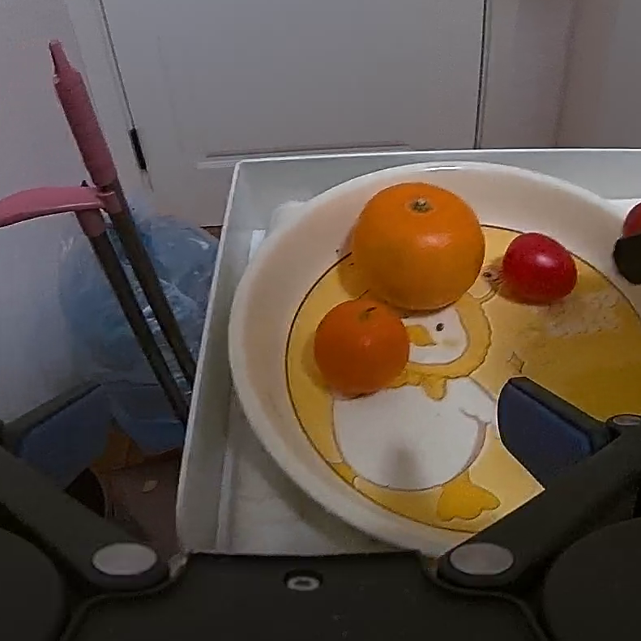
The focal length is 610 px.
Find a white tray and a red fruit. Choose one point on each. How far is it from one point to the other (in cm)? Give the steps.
White tray: at (203, 384), depth ≈ 20.7 cm
Red fruit: at (540, 267), depth ≈ 25.6 cm
Offset in the image plane ≈ 14.6 cm
Depth offset = 25.6 − 20.7 = 4.9 cm
Distance = √(offset in the image plane² + depth offset²) = √(14.6² + 4.9²) = 15.4 cm
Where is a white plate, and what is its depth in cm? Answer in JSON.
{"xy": [268, 271], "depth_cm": 25.7}
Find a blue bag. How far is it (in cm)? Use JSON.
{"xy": [89, 301], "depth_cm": 85.7}
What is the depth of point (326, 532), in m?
0.20
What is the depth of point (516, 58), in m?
1.17
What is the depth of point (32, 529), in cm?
6.4
